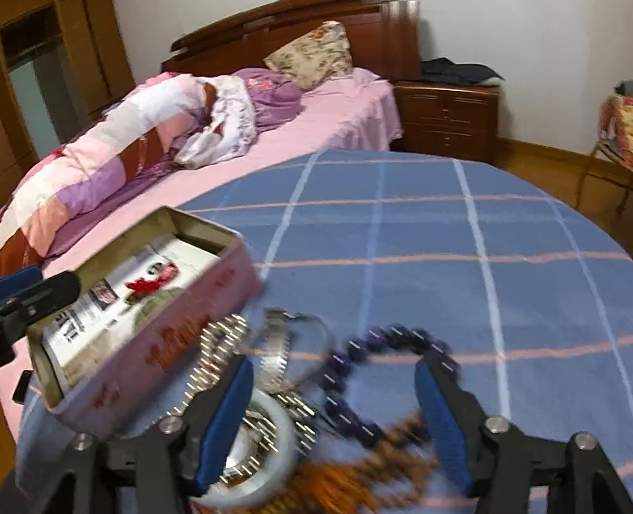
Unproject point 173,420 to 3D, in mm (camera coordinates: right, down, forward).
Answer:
(-38, 42, 71)

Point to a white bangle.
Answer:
[260,457]

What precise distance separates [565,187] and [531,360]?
1707 millimetres

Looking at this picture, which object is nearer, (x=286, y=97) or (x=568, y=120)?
(x=286, y=97)

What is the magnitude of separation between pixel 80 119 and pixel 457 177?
3.20 meters

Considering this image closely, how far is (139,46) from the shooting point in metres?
2.25

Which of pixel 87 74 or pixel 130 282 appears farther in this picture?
pixel 87 74

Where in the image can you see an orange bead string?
[318, 499]

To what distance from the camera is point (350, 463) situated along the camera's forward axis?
144 millimetres

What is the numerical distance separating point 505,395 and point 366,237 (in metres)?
0.17

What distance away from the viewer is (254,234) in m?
0.32

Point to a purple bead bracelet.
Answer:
(392, 378)

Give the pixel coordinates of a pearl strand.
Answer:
(218, 362)

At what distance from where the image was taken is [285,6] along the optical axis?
154.3 cm

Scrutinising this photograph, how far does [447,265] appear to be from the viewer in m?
0.24

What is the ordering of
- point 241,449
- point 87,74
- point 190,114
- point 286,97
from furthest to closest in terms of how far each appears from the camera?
point 87,74, point 286,97, point 190,114, point 241,449

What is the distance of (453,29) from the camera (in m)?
1.38

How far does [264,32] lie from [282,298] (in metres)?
2.05

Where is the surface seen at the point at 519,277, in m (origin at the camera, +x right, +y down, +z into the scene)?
(0.152, 0.013, 0.209)

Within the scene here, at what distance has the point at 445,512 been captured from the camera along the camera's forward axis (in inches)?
4.35

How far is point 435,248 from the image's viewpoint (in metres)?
0.25

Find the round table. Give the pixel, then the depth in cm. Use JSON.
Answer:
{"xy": [445, 246], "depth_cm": 25.3}
